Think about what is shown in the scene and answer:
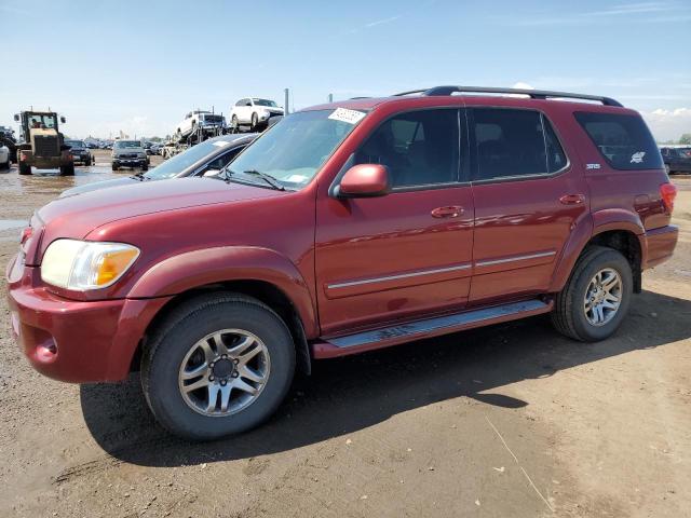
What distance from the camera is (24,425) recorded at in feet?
10.5

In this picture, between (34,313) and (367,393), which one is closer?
(34,313)

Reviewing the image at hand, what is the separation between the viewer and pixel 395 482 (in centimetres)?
268

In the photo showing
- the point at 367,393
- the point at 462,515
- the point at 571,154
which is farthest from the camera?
the point at 571,154

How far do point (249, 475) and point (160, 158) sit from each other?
50.8 m

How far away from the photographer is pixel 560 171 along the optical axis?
4180mm

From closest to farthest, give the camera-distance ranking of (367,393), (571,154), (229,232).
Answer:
(229,232), (367,393), (571,154)

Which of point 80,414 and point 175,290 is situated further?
point 80,414

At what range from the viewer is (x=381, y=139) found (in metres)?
3.51

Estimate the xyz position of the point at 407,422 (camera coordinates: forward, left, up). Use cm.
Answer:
(324, -37, -98)

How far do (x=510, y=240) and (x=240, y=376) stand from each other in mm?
2114

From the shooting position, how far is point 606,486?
2.68m

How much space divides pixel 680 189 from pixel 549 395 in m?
21.9

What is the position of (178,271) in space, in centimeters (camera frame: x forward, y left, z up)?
(273, 85, -6)

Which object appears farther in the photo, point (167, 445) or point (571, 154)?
point (571, 154)

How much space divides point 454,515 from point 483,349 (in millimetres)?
2113

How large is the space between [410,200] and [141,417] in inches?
84.3

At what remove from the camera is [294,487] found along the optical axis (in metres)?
2.64

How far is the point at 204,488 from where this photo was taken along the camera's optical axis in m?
2.63

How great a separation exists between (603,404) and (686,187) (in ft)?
77.2

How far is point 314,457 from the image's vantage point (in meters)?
2.90

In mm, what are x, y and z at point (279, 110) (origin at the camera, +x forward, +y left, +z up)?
(24000, 2955, 6607)

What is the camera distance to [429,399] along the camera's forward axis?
139 inches
